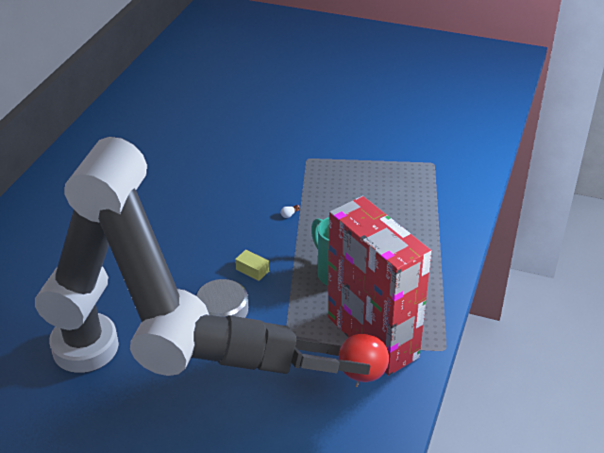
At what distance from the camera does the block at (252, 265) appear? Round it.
5 feet
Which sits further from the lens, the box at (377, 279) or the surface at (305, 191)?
the surface at (305, 191)
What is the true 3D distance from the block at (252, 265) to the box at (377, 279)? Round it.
1 foot
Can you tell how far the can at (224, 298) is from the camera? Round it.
5 feet
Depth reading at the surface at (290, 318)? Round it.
5 feet
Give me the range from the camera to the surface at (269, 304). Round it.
5 feet
